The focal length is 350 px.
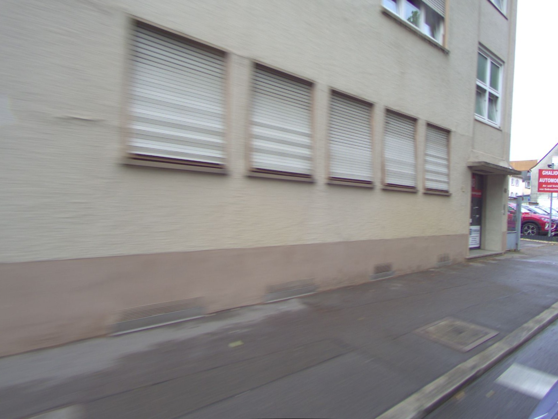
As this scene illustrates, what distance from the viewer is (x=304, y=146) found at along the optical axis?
5.04 metres

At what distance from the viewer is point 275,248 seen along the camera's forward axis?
478cm

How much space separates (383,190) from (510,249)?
7659mm

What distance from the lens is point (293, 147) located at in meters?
4.92

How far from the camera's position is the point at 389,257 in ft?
21.1

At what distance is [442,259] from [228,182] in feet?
18.7

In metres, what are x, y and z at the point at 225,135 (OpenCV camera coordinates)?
(-0.65, -0.87, 4.25)

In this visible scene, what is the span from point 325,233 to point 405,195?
228cm

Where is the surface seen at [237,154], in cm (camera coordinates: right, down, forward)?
(-52, -66, 438)

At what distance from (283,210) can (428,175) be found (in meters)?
3.93

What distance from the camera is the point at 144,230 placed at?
147 inches

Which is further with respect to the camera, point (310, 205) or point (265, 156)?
point (310, 205)

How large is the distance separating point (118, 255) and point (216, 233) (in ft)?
3.63

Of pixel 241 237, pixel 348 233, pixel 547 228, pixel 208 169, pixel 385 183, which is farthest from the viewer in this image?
pixel 547 228

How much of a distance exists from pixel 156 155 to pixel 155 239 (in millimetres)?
871

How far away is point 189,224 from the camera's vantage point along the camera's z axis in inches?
159

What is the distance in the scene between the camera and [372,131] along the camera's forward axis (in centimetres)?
607

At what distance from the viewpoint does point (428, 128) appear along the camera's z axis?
726 centimetres

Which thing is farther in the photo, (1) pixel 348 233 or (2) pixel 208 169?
(1) pixel 348 233

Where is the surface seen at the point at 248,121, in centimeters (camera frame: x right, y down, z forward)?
(-38, -108, 444)

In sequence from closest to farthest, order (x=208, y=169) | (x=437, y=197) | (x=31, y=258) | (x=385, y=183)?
1. (x=31, y=258)
2. (x=208, y=169)
3. (x=385, y=183)
4. (x=437, y=197)

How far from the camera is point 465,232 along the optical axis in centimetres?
835

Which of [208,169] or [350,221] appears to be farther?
[350,221]
